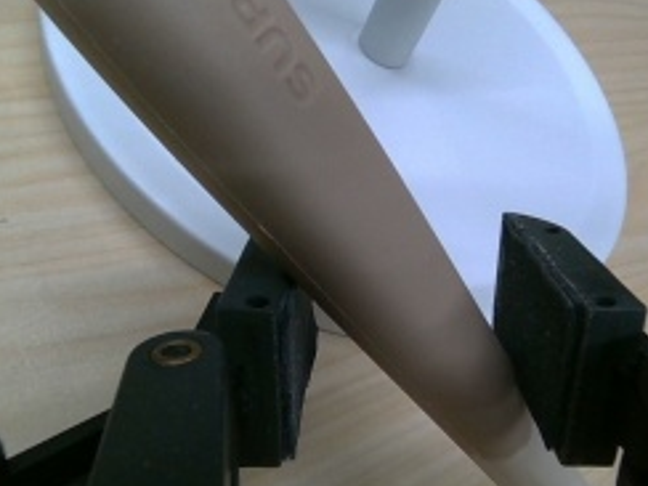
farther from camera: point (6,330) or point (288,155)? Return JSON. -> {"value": "point (6,330)"}
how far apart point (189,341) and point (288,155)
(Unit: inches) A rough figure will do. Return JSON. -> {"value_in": 1}
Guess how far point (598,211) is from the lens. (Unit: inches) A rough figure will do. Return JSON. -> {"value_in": 8}
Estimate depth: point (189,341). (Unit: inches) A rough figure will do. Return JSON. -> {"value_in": 3}
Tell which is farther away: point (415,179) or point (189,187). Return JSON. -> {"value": "point (415,179)"}
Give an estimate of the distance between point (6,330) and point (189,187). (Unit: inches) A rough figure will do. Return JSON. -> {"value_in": 2}
